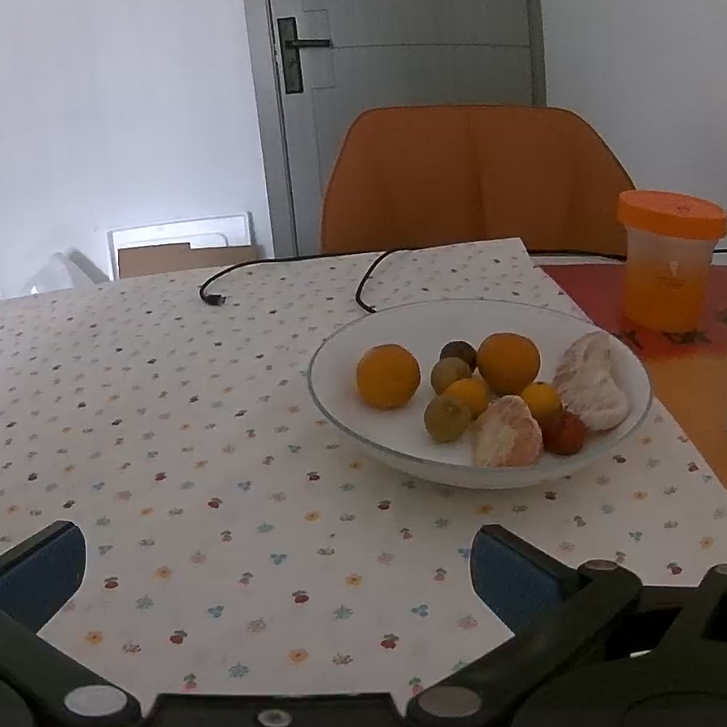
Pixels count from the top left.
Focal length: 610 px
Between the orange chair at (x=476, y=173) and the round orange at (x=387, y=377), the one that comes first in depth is the round orange.
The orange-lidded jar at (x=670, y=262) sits 414 millimeters from the camera.
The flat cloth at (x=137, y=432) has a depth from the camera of 399 millimeters.
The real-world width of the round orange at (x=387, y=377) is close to 40 millimeters.
